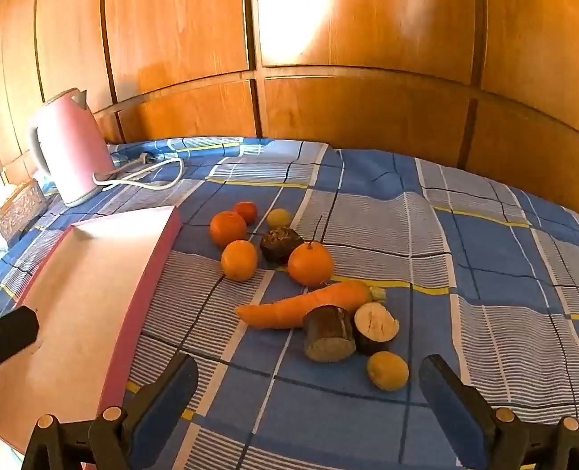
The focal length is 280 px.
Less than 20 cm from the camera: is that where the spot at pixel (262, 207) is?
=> no
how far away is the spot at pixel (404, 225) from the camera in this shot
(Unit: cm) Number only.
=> 29.8
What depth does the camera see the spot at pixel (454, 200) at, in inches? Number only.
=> 13.4
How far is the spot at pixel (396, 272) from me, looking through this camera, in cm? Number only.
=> 24.3
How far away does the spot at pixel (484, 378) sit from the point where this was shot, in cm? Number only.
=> 14.2
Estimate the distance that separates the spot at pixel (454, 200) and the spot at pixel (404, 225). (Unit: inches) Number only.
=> 4.5
